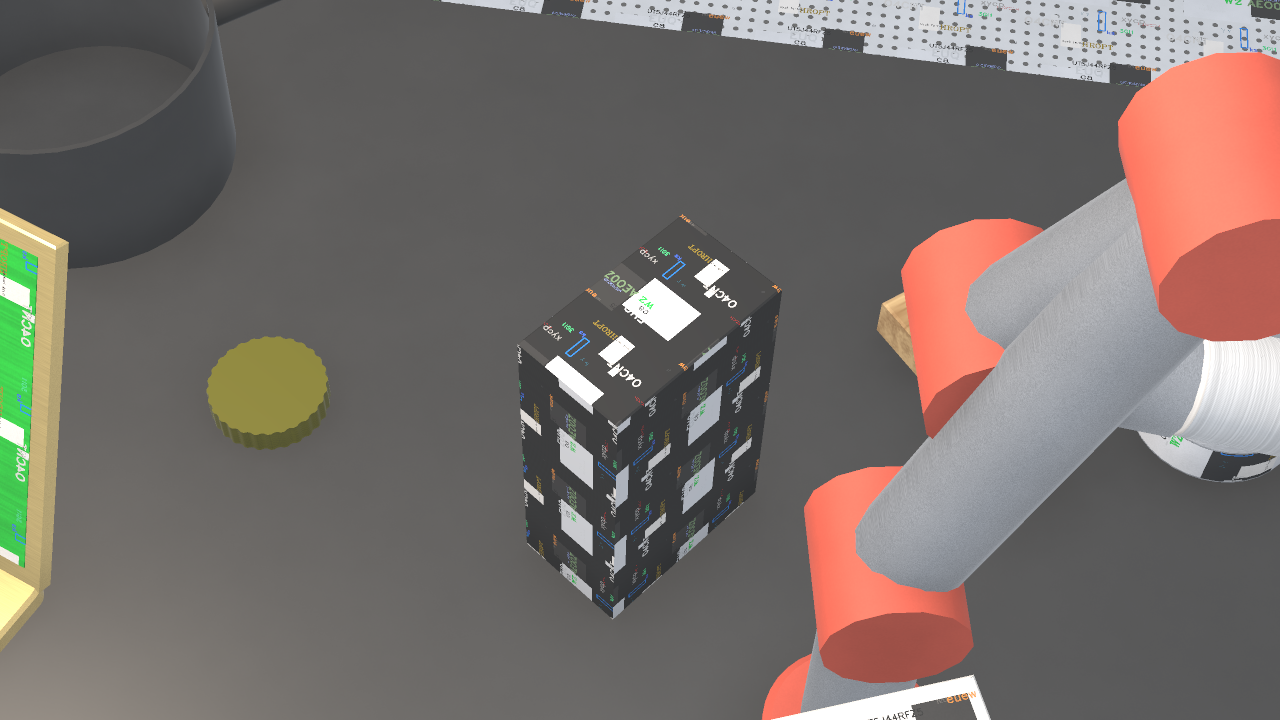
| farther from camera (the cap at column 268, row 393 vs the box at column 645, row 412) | The cap. |
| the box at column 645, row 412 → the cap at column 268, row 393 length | 26.1 cm. |
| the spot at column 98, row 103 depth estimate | 112.1 cm. |
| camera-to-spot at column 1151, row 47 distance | 248.6 cm. |
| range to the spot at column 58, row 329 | 85.0 cm. |
